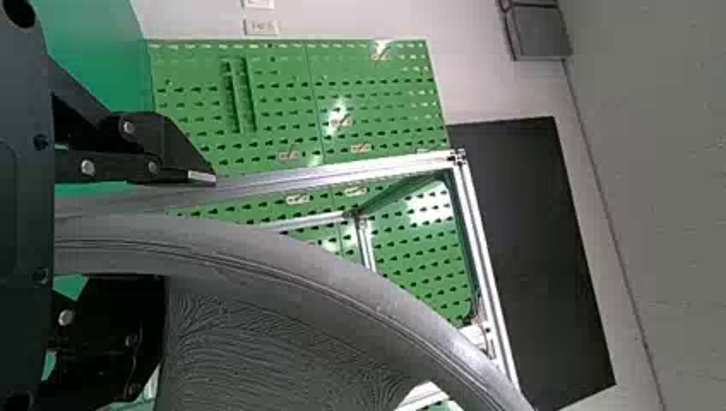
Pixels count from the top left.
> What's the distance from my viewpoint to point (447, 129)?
1.47 m
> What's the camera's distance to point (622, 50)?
1.58 m
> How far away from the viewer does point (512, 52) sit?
1.70 m
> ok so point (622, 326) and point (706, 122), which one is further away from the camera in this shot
point (622, 326)
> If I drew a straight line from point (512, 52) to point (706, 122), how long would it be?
0.78 m
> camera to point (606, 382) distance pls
1.50 m
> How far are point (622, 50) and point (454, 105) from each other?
0.78 m
